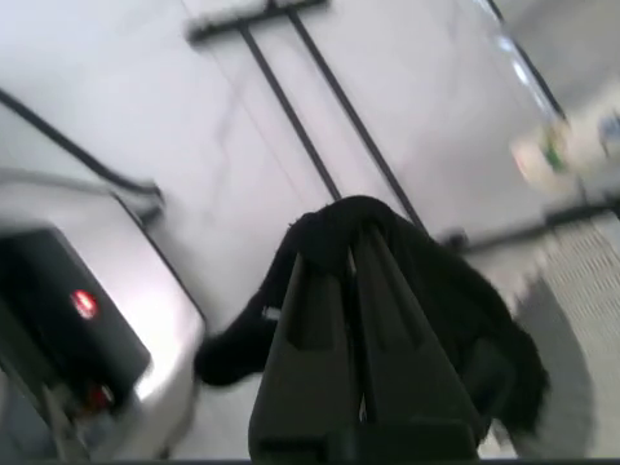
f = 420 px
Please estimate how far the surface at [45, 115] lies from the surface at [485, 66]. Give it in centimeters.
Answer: 119.8
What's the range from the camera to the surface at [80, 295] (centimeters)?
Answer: 57.2
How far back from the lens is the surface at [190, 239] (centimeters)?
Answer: 88.9
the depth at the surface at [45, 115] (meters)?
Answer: 0.830
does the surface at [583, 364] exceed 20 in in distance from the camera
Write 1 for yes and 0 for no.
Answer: 1
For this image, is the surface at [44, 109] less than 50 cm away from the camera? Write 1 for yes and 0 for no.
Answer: 0
